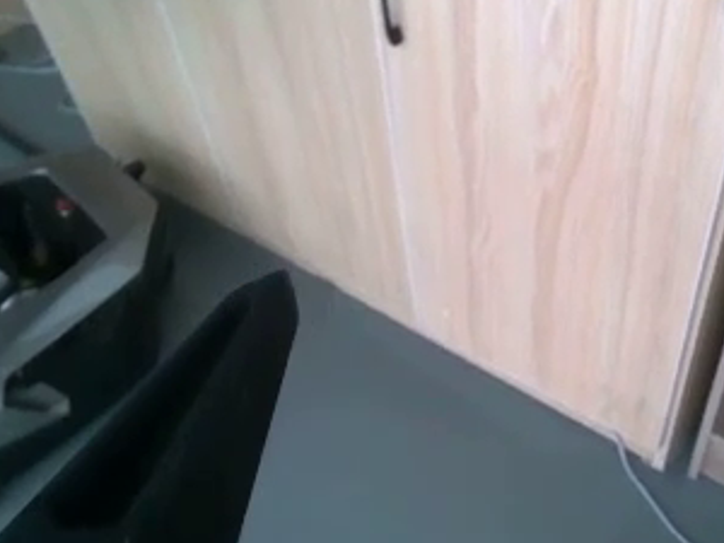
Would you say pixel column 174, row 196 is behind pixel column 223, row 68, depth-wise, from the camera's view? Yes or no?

yes

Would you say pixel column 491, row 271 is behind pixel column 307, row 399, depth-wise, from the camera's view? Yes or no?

no

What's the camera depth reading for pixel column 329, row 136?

104 cm

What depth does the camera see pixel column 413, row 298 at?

114 cm

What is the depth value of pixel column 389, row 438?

114 cm

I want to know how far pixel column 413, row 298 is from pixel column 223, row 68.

39 cm

